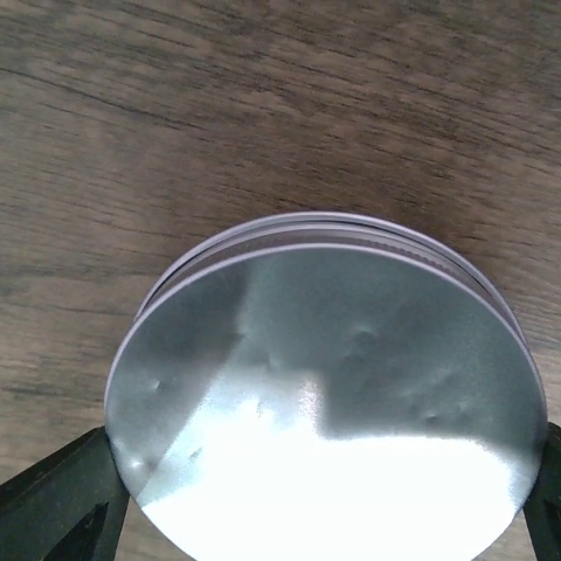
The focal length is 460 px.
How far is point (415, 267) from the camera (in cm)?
7.1
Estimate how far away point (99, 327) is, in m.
0.109
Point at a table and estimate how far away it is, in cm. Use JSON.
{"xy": [292, 105], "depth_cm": 8.8}
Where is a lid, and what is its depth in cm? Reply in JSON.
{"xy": [329, 351], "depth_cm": 7.6}
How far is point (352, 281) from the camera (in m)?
0.072
